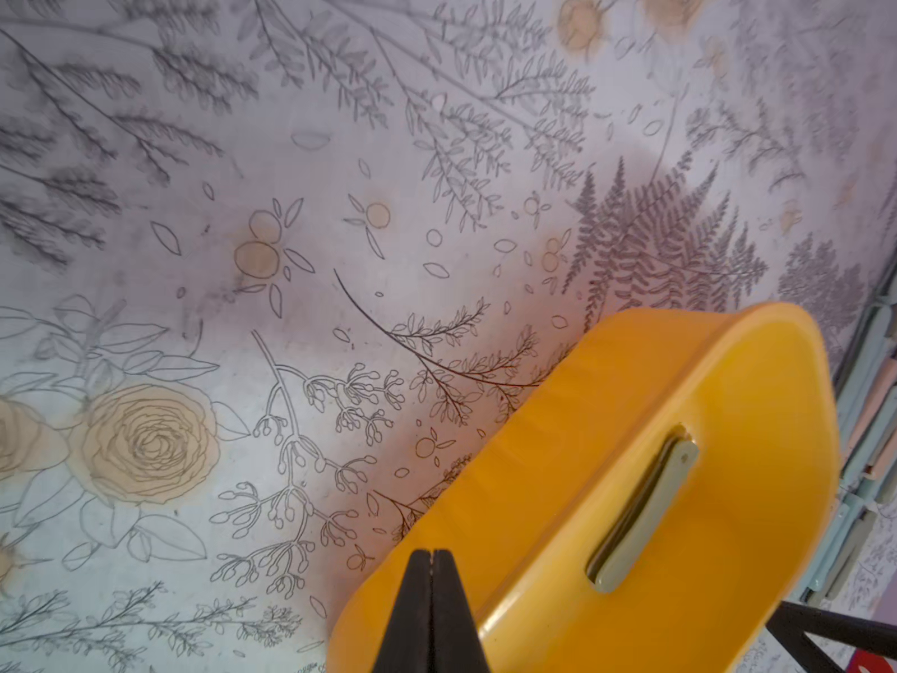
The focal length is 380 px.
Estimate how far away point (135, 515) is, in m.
0.123
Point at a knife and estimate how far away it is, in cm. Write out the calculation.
Pixel: (644, 512)
Opposite edges: (595, 588), (691, 437)
Apparent size = √((691 − 595)² + (588 − 437)²) = 179 px
True size ≈ 9.6 cm
Distance from the camera = focal length × true size / apparent size = 380 × 9.6 / 179 = 20.4 cm
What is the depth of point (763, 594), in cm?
19.2
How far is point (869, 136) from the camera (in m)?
0.240
